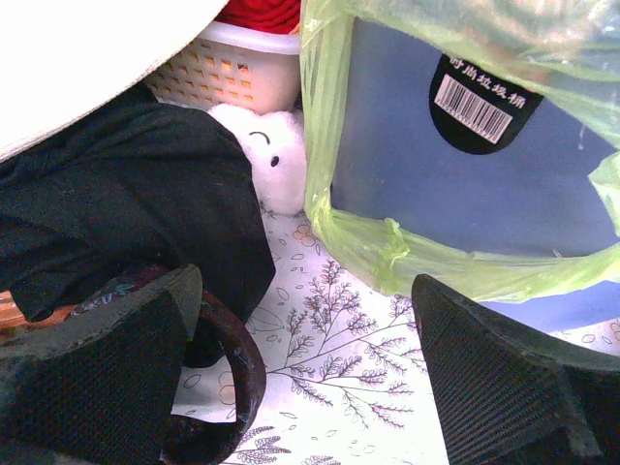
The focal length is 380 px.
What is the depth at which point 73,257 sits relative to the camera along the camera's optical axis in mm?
165

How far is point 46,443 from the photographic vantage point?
6.9 cm

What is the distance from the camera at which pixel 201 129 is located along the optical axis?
0.641ft

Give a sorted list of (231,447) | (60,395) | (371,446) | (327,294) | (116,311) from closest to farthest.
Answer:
1. (60,395)
2. (116,311)
3. (231,447)
4. (371,446)
5. (327,294)

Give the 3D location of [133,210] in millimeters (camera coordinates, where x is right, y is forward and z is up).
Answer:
(-79, 169, 13)

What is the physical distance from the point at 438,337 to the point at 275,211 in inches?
5.69

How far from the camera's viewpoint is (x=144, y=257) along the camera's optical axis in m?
0.171

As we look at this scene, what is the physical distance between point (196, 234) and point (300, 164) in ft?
0.276

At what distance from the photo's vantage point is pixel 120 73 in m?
0.161

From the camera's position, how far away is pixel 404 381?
199mm

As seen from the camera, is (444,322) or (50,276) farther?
(50,276)

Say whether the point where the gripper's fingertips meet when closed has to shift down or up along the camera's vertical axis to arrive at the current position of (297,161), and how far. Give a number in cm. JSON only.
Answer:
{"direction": "up", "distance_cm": 6.3}

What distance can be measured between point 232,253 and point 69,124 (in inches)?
3.63

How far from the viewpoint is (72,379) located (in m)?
0.071

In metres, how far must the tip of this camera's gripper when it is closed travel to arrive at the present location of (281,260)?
0.084

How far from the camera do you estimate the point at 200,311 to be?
15.1cm

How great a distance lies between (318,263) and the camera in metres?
0.232

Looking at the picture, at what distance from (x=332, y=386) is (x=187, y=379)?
0.245 feet

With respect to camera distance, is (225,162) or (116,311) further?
(225,162)

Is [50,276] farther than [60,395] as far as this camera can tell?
Yes

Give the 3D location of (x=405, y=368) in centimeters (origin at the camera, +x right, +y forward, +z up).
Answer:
(5.2, 20.2, -6.9)

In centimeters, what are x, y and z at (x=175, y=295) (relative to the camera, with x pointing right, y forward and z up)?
(-4.4, 12.5, -1.9)

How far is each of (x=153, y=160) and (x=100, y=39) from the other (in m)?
0.055

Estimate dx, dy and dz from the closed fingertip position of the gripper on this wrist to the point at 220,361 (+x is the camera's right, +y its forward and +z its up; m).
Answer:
(-0.043, 0.041, -0.047)

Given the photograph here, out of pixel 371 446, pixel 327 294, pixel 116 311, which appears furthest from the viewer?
pixel 327 294

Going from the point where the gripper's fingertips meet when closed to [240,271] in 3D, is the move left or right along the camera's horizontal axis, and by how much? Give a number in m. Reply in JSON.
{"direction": "left", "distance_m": 0.033}
